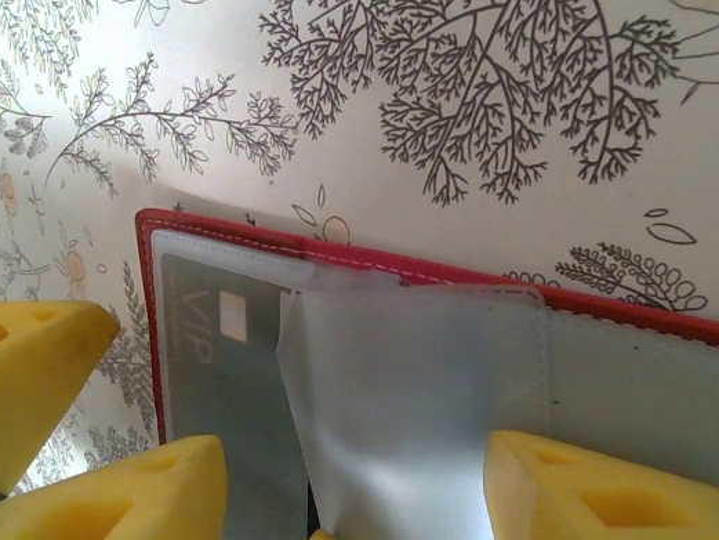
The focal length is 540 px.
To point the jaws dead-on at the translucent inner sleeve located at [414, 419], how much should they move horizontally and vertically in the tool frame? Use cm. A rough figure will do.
Right 1 cm, up 0 cm.
